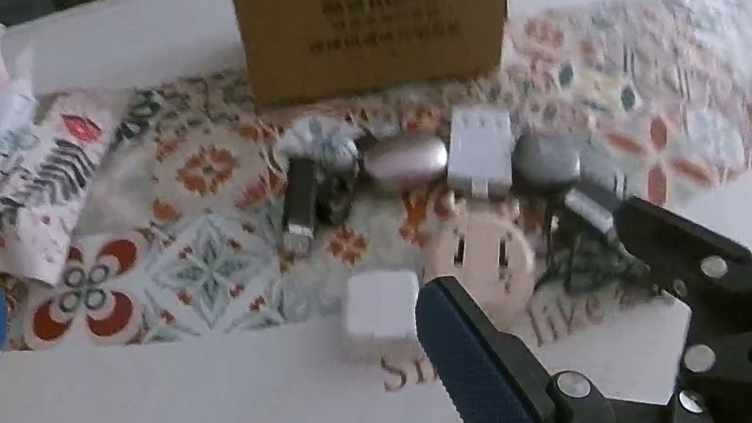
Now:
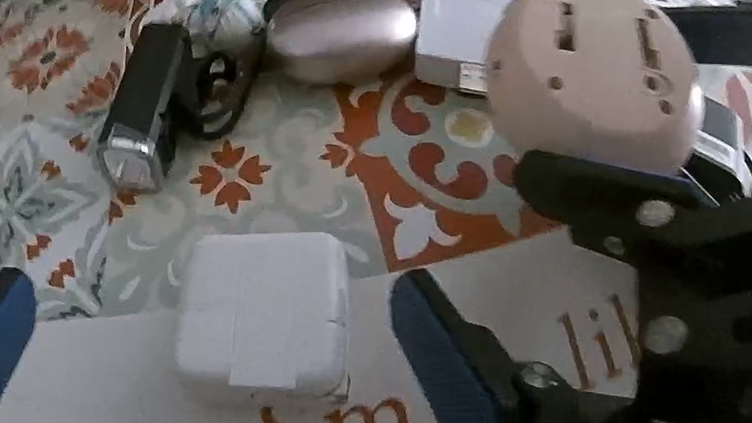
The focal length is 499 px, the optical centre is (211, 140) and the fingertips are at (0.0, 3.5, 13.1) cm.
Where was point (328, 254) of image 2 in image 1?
[411, 280]
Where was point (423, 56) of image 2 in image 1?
[451, 174]
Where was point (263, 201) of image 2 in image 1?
[368, 259]
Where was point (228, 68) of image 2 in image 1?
[341, 184]
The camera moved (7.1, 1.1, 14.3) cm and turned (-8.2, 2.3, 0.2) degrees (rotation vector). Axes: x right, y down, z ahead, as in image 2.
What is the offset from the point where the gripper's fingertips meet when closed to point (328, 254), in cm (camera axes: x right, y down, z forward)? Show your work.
In image 1: (411, 280)
Lens distortion: too large to triangulate
Depth ≈ 12.3 cm
Right of the camera = (x - centre x) × depth / focal length = (328 - 211) × 12.3 / 499 = 2.9 cm
Down from the camera = (y - centre y) × depth / focal length = (254 - 140) × 12.3 / 499 = 2.8 cm
From the fingertips = (right, down, depth) - fingertips = (2.9, 2.8, 12.3) - (0.0, 3.5, 13.1) = (2.9, -0.7, -0.8) cm
Between the fingers? maybe
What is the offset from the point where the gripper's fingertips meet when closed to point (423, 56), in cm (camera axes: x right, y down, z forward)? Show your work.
In image 1: (451, 174)
Lens distortion: too large to triangulate
Depth ≈ 17.8 cm
Right of the camera ≈ 8.2 cm
Down from the camera ≈ -3.2 cm
From the fingertips = (right, down, depth) - fingertips = (8.2, -3.2, 17.8) - (0.0, 3.5, 13.1) = (8.2, -6.7, 4.7) cm
Between the fingers? no
